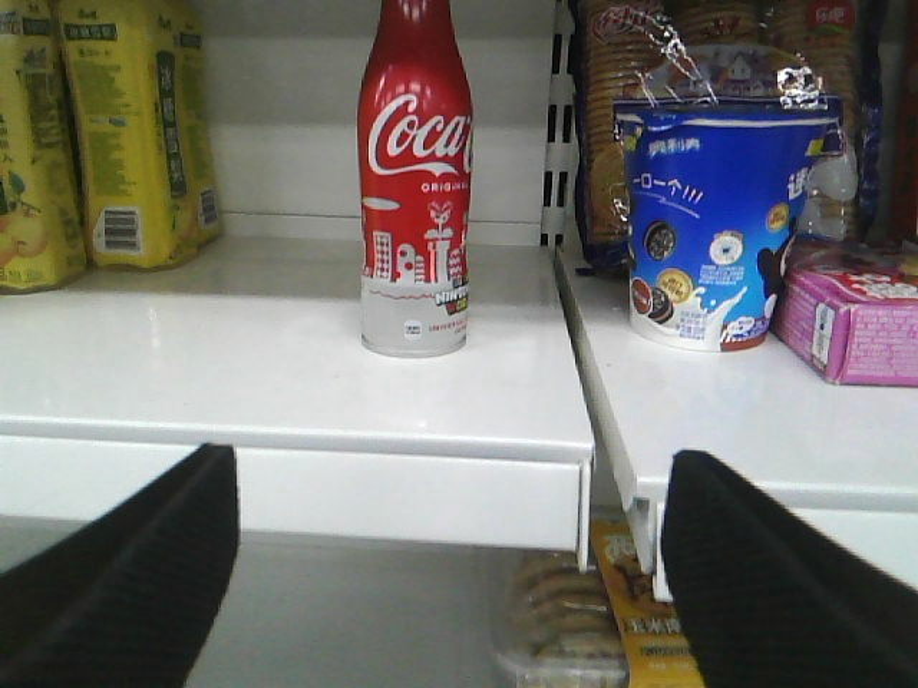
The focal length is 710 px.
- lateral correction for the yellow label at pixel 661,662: right
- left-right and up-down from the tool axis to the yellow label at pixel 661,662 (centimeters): right by 12.5 and down by 27.2
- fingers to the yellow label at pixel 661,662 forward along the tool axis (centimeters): 22.0
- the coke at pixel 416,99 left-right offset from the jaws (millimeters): left by 14
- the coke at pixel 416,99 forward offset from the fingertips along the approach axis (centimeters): 20.6
